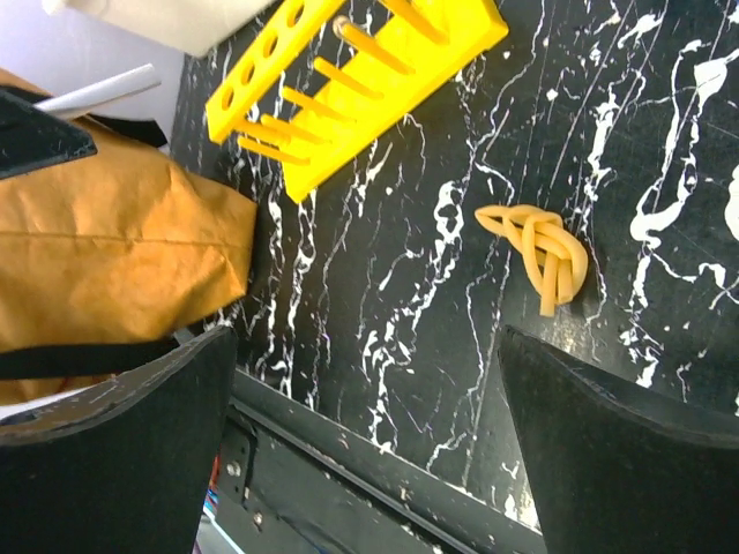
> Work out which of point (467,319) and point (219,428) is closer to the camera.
Point (219,428)
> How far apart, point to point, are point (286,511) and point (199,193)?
32.2 cm
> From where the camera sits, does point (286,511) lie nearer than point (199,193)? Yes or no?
Yes
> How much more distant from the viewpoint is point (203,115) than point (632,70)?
36.8 cm
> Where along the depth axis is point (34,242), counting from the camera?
42.0 cm
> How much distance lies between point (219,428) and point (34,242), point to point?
40.5 cm
